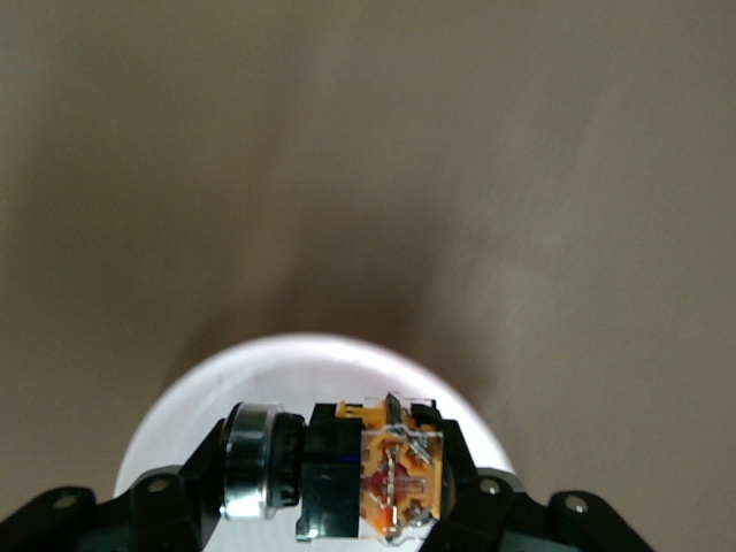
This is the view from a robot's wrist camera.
So which is further, the spot at x=688, y=418 or the orange switch seen at x=397, y=478?
=> the spot at x=688, y=418
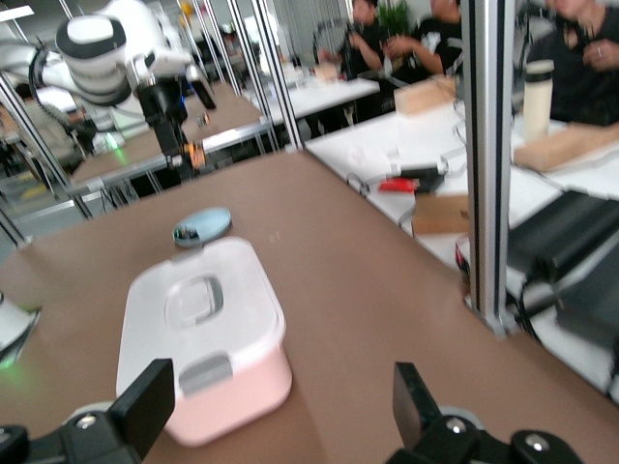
So which is further, the spot at x=477, y=130 or the box seen at x=203, y=325?
=> the box seen at x=203, y=325
